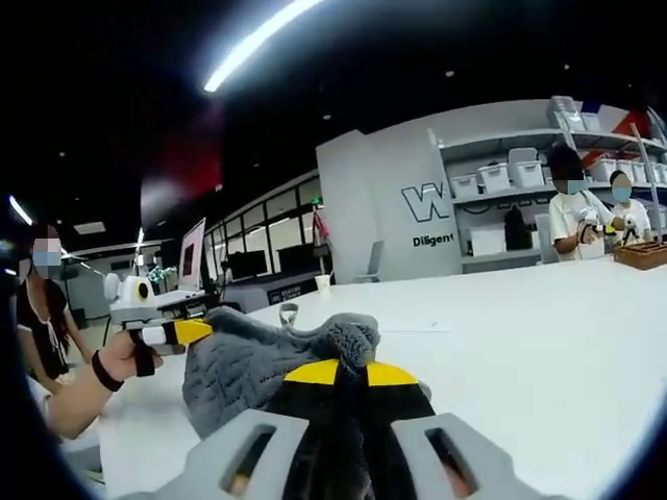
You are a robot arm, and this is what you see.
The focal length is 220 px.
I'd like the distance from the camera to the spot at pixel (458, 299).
0.570 meters.
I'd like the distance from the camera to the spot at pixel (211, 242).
5.570 meters.
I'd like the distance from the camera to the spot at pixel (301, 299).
0.997 meters.
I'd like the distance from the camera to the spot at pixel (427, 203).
2.498 meters.
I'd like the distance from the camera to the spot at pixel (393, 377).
0.087 meters.
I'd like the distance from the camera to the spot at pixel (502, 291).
0.531 meters.
